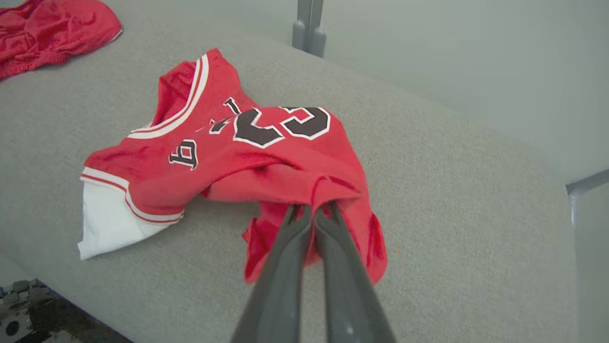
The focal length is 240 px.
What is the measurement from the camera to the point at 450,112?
0.43 m

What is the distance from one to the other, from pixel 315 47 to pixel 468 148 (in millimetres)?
549

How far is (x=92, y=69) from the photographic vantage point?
1.230 feet

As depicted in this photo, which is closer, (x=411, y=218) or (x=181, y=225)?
(x=181, y=225)

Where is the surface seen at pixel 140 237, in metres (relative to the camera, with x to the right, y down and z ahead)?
(-0.186, 0.077, 0.263)

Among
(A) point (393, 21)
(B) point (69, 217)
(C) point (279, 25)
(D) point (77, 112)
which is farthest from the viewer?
(C) point (279, 25)

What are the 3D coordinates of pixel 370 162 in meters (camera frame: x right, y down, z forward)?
(0.098, -0.011, 0.344)

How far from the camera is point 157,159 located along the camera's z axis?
0.28 metres

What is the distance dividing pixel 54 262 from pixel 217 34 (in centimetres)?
43.3

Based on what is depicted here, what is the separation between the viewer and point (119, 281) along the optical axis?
0.27 m

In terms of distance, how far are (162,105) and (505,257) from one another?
513mm

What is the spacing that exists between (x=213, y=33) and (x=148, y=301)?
0.45 meters

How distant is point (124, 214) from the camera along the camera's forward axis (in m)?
0.26

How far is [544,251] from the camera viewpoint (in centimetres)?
32.2

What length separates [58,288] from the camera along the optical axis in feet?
0.86

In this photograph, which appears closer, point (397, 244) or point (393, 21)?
point (397, 244)

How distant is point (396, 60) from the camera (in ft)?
2.16

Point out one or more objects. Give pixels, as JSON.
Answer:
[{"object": "jersey", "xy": [247, 152]}]
